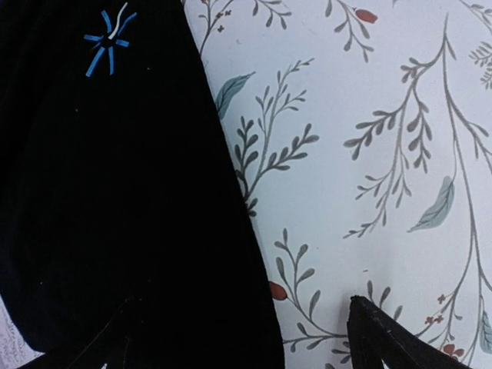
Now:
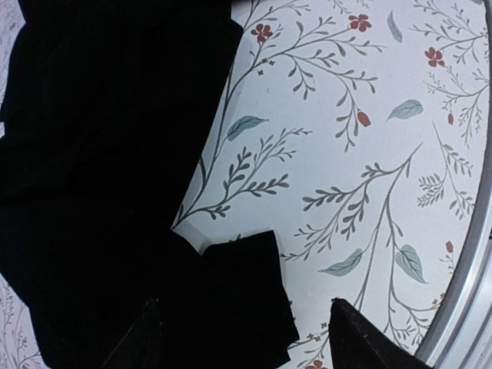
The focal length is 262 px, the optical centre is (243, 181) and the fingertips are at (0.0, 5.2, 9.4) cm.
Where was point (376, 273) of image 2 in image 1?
[480, 200]
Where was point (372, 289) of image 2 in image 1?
[484, 226]
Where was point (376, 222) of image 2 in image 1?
[450, 132]
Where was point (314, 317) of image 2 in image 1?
[426, 294]
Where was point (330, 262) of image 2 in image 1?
[418, 213]
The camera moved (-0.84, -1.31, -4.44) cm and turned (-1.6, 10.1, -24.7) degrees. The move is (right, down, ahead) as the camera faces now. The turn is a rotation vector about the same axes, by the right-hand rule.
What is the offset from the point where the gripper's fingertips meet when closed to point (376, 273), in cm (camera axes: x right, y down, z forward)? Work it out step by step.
Same point in image 1: (480, 200)
Lens distortion: too large to triangulate
Depth by eye ≈ 13.9 cm
Right of the camera ≈ 8.1 cm
Down from the camera ≈ 5.6 cm
Offset = (right, down, depth) − fingertips = (8.1, 5.6, 13.9) − (0.0, 5.2, 9.4) = (8.1, 0.4, 4.5) cm
Is that point where the fingertips would close? no
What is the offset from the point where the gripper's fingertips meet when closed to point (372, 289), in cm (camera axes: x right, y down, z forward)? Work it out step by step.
Same point in image 1: (484, 226)
Lens distortion: too large to triangulate
Depth by eye ≈ 13.9 cm
Right of the camera ≈ 7.9 cm
Down from the camera ≈ 6.7 cm
Offset = (right, down, depth) − fingertips = (7.9, 6.7, 13.9) − (0.0, 5.2, 9.4) = (7.9, 1.5, 4.5) cm
Is that point where the fingertips would close? no
